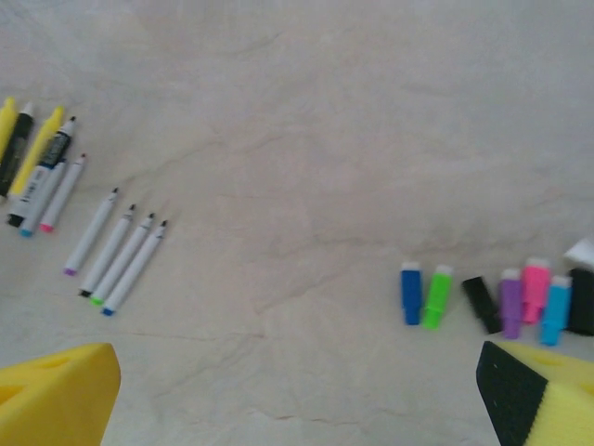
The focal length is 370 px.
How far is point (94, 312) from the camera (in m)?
0.30
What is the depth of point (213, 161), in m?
0.34
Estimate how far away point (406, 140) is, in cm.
30.0
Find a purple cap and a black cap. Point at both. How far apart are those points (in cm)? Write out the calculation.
Purple cap: at (510, 287), depth ≈ 22.4 cm
Black cap: at (485, 310), depth ≈ 22.4 cm
Difference in the image plane ≈ 2.1 cm
Depth difference = 22.4 − 22.4 = 0.0 cm
Distance = √(difference in the image plane² + depth difference²) = √(2.1² + 0.0²) = 2.1 cm
